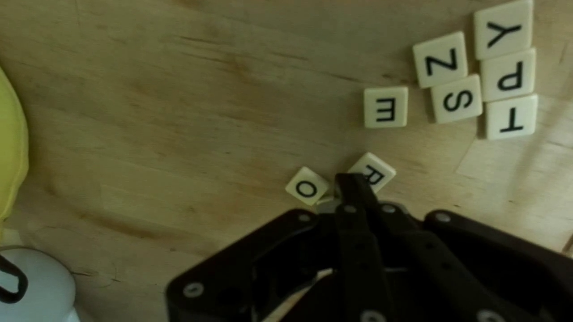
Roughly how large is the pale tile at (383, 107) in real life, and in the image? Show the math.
Actual size ≈ 1.9 cm
Endpoints: (364, 107), (407, 107)
Size in the image = 407 - 364 = 43 px
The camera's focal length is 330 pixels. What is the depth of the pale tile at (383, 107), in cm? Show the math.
Depth = focal length * actual size / size in the image = 330 * 1.9 / 43 = 14.6 cm
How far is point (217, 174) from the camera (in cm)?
19.0
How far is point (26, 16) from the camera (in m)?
0.159
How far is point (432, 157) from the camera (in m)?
0.161
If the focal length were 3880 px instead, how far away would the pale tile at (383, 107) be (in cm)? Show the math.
Depth = focal length * actual size / size in the image = 3880 * 1.9 / 43 = 171.4 cm
